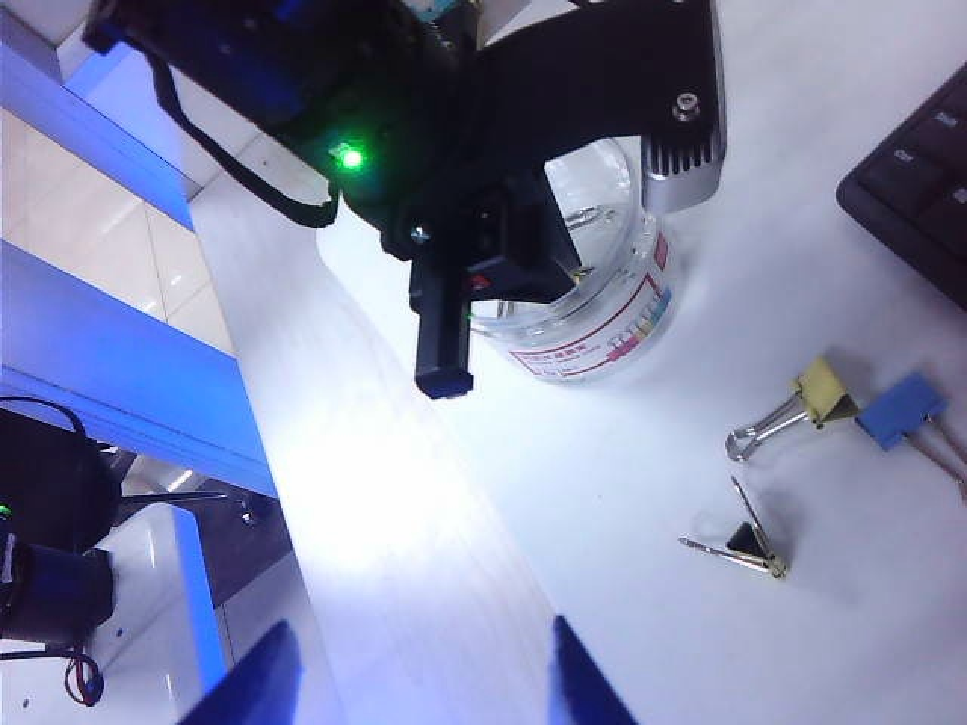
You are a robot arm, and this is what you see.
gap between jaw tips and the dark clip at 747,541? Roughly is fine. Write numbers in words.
One hundred seventy millimetres.
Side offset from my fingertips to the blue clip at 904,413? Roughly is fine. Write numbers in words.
Right: one hundred fifty millimetres.
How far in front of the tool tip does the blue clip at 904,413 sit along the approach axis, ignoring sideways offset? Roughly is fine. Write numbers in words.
One hundred thirty-seven millimetres.
